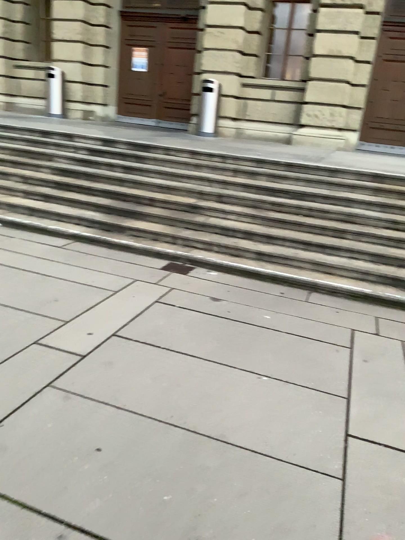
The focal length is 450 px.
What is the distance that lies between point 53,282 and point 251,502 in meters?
2.85

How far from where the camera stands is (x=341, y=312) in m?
4.24

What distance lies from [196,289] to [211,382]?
164cm

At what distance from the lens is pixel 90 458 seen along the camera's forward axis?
2.11 meters

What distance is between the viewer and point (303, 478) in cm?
212

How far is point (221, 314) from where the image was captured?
153 inches

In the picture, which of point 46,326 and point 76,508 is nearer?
point 76,508

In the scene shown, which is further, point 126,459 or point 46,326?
point 46,326

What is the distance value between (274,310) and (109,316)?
1.50 meters

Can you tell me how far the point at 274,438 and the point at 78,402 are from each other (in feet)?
3.59

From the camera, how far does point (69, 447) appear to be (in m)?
2.16

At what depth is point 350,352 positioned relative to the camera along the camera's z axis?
11.3 ft

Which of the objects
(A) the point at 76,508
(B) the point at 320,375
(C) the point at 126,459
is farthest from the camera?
(B) the point at 320,375

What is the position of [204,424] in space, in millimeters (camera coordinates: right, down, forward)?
(16, 872, 2439)

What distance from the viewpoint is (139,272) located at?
15.4 feet

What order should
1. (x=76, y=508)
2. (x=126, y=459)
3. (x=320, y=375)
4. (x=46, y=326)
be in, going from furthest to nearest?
(x=46, y=326) > (x=320, y=375) > (x=126, y=459) > (x=76, y=508)

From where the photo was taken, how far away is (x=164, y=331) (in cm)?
347

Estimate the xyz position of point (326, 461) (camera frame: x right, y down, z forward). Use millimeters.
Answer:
(627, 991, 2240)

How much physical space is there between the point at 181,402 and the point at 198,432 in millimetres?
273

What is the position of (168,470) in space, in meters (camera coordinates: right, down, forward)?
(-0.15, 0.96, 2.09)

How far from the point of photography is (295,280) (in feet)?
15.9

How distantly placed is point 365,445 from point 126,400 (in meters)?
1.33
